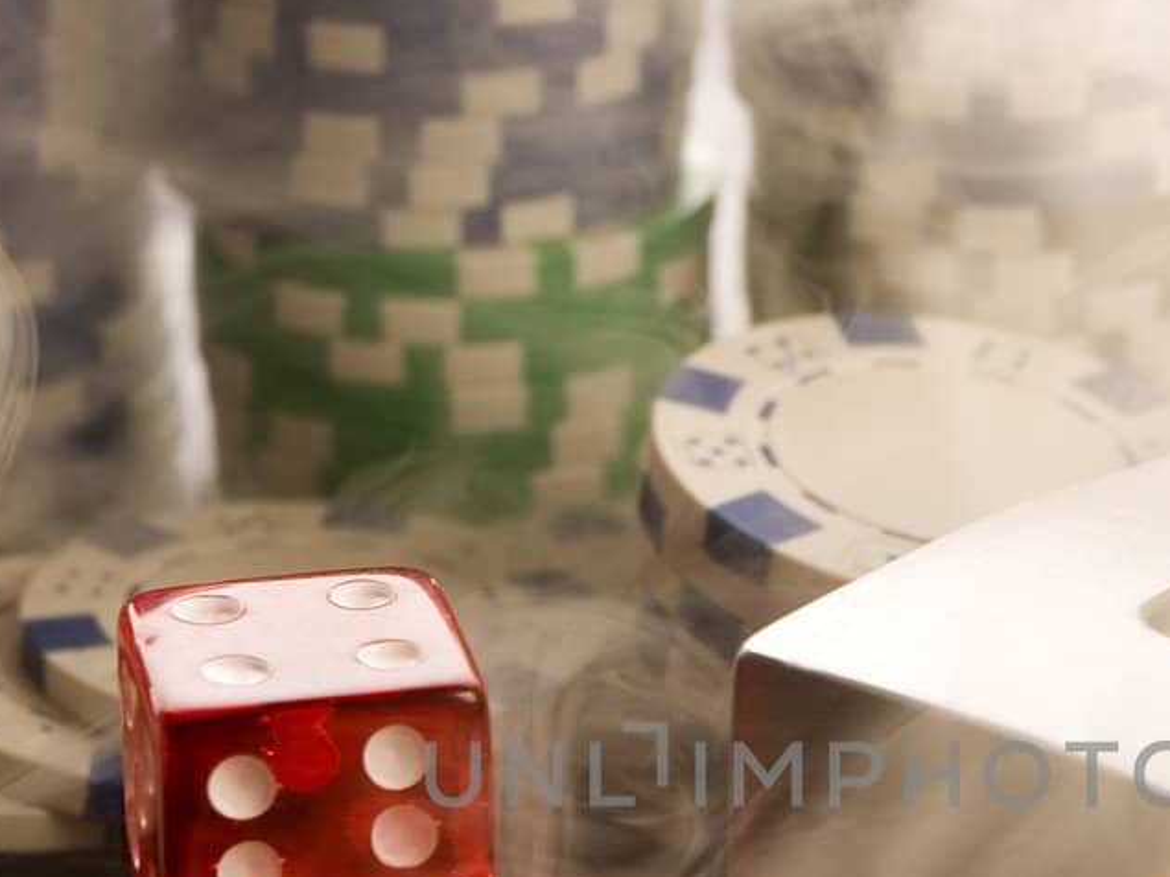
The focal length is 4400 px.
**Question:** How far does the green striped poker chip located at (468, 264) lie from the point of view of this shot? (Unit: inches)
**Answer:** The depth is 13.4 in.

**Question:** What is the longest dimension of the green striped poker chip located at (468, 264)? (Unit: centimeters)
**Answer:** I make the green striped poker chip located at (468, 264) about 3.9 cm.

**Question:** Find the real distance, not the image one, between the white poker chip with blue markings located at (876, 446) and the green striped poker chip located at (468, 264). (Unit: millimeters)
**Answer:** Close to 42 mm.

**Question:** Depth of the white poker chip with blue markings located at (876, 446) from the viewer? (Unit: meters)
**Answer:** Close to 0.316 m.

